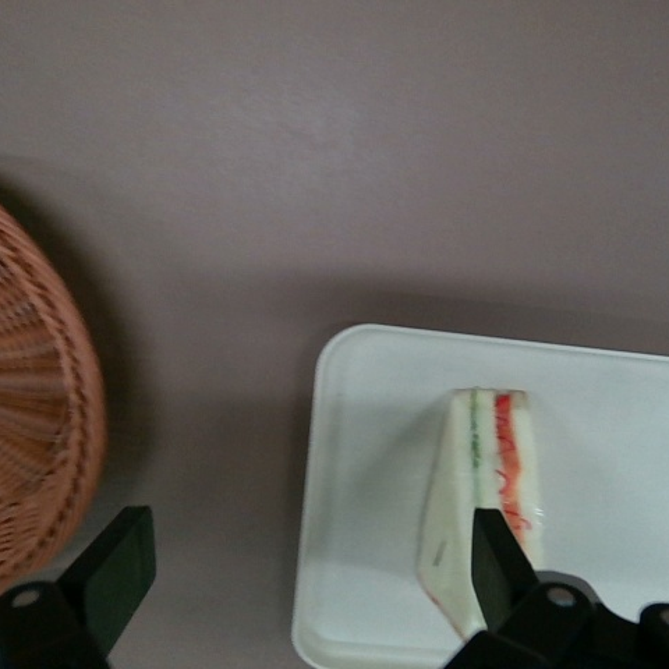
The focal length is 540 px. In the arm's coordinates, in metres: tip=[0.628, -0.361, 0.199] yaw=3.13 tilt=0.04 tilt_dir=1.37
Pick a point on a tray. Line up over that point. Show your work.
Tray: pixel (668, 456)
Where the gripper would land: (339, 361)
Offset right in the image ≈ 0.224 m
Offset up in the image ≈ -0.071 m
Image right, in the arm's axes = (cos(yaw), sin(yaw)) = (cos(3.13), sin(3.13)) = (-1.000, 0.012)
Image up, in the arm's axes = (-sin(yaw), cos(yaw)) = (-0.012, -1.000)
Move = offset right × image right + offset up × image up = 0.224 × (-1.000, 0.012) + (-0.071) × (-0.012, -1.000) = (-0.223, 0.074) m
Goal = tip + move = (0.628, -0.361) + (-0.223, 0.074) = (0.405, -0.287) m
Length of the move = √((-0.223)² + 0.074²) = 0.235 m
Lined up to begin with (within 0.02 m)? 0.235 ≥ 0.02, so no
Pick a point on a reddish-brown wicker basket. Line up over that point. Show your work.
Reddish-brown wicker basket: pixel (6, 386)
Where the gripper would land: (339, 361)
Offset right in the image ≈ -0.213 m
Offset up in the image ≈ -0.011 m
Image right, in the arm's axes = (cos(yaw), sin(yaw)) = (cos(3.13), sin(3.13)) = (-1.000, 0.012)
Image up, in the arm's axes = (-sin(yaw), cos(yaw)) = (-0.012, -1.000)
Move = offset right × image right + offset up × image up = -0.213 × (-1.000, 0.012) + (-0.011) × (-0.012, -1.000) = (0.213, 0.008) m
Goal = tip + move = (0.628, -0.361) + (0.213, 0.008) = (0.841, -0.353) m
Length of the move = √(0.213² + 0.008²) = 0.213 m
Lined up to begin with (within 0.02 m)? 0.213 ≥ 0.02, so no
